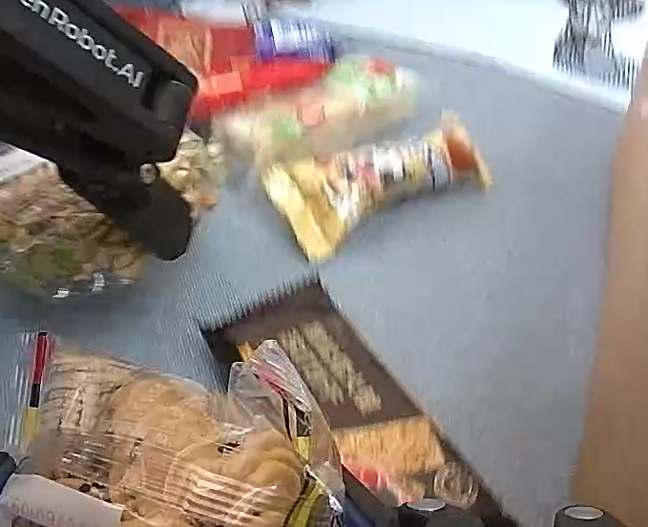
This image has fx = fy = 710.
Is pixel (589, 522) at less than 0.23 m from the camera? (Y/N)
Y.
how far away is pixel (440, 60) from the camera in this shot
Use a full sentence.
The distance from the camera to pixel (440, 60) is 0.446 m.
Which sits in front relative to the camera, pixel (239, 224) or the pack at pixel (48, 245)? Use a full sentence.
Out of pixel (239, 224) and the pack at pixel (48, 245), closest to the camera is the pack at pixel (48, 245).
Measure how far pixel (523, 363) and pixel (398, 481) are from each other. Use a full sentence.
From pixel (523, 363) to pixel (398, 481) it is 0.084 m.
